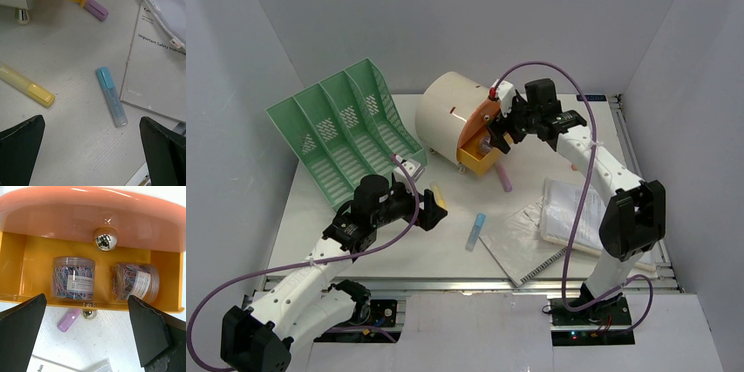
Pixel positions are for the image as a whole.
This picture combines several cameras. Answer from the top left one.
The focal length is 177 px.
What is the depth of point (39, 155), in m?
0.279
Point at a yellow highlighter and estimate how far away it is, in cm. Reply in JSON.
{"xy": [21, 82], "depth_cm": 28.4}
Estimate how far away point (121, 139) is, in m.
0.325
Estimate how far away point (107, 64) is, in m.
0.354
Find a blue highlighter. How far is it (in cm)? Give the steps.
Position in the image: (111, 96)
Endpoints: (101, 67), (122, 126)
Span in pixels = √((122 - 101)² + (126 - 67)²) = 63 px
True span ≈ 11.7 cm
Distance = focal length · true span / span in pixels = 177 · 11.7 / 63 = 32.9 cm
